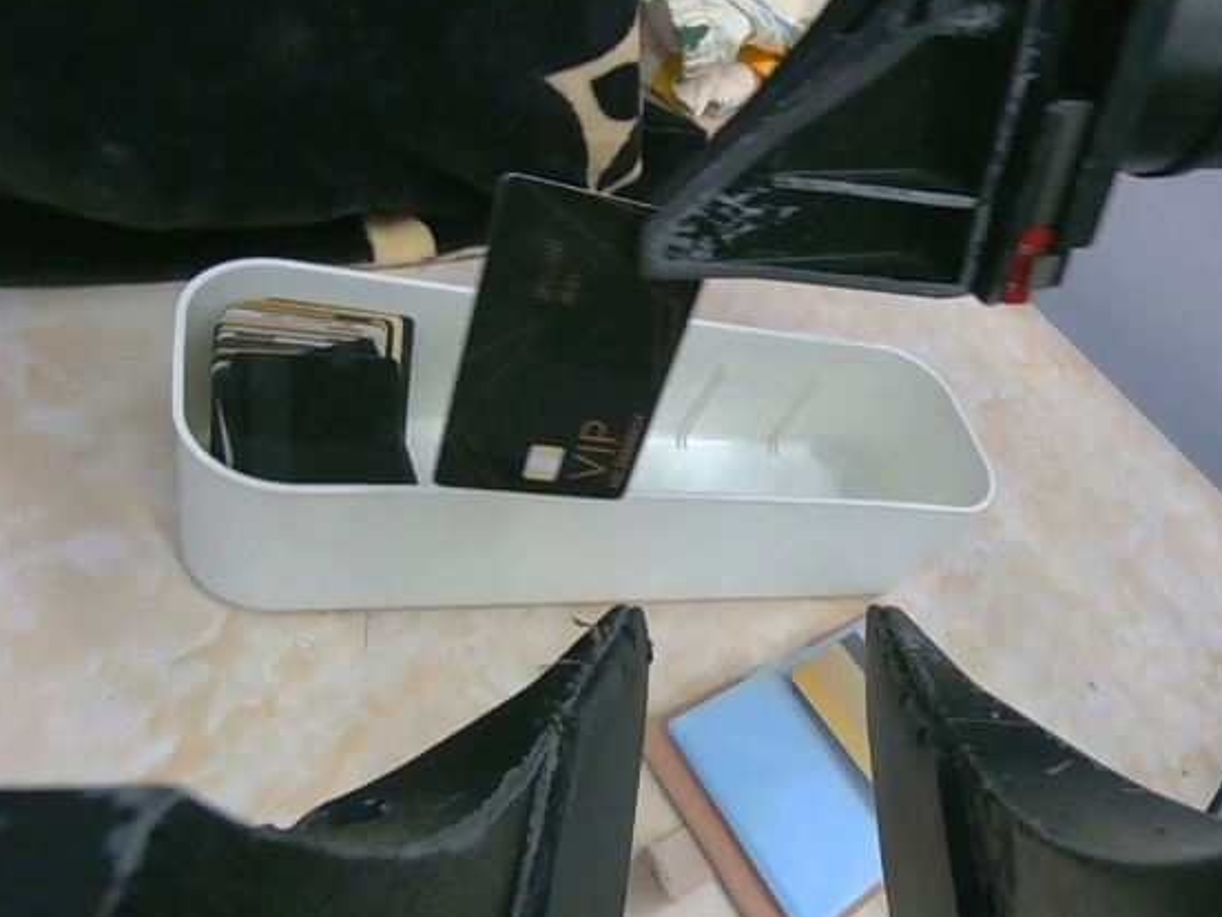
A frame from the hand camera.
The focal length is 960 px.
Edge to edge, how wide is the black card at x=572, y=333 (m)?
I'd say 0.049 m.

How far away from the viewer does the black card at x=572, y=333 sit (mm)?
Around 230 mm.

